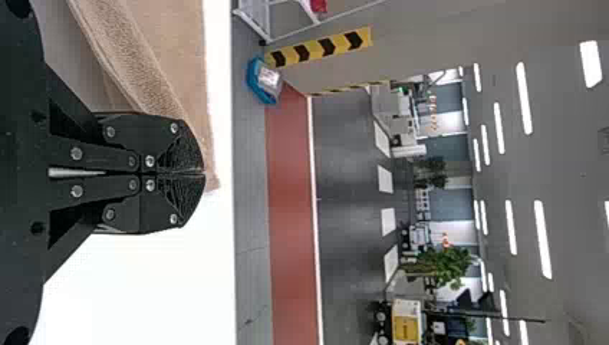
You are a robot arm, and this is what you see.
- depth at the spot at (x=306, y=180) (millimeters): 2952
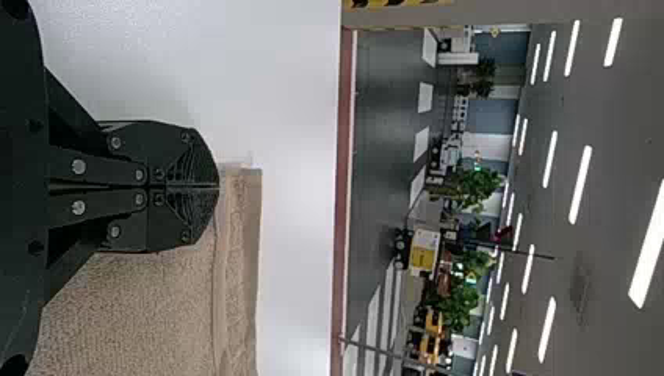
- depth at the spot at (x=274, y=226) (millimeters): 302
